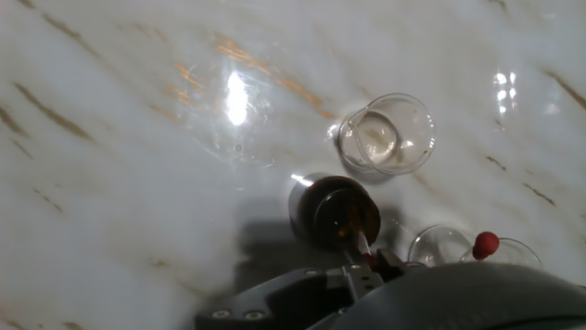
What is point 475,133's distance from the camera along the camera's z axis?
37.9 centimetres

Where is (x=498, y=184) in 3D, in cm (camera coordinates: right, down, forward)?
(18.8, 1.8, 38.3)

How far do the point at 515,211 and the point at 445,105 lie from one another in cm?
12.0

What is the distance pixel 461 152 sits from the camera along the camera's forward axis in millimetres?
378

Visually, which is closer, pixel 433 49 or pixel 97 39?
pixel 97 39

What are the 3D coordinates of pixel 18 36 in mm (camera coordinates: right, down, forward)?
(-215, -101, 333)

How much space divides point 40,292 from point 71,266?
0.032 meters

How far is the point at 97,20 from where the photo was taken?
1.113 feet

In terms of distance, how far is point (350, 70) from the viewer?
0.364m

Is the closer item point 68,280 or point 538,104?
point 68,280

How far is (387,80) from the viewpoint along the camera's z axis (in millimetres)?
368

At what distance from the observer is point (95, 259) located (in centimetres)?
34.4

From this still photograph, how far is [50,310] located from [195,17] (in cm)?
26.5

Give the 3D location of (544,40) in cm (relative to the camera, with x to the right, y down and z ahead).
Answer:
(23.1, -11.5, 38.3)

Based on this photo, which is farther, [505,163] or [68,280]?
[505,163]

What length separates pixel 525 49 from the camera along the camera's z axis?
0.382 meters

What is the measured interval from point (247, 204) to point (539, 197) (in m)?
0.270

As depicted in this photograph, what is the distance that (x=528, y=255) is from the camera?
0.389 meters

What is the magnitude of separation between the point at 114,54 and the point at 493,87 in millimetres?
328

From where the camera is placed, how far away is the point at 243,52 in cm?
35.3

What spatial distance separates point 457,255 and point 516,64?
0.598ft
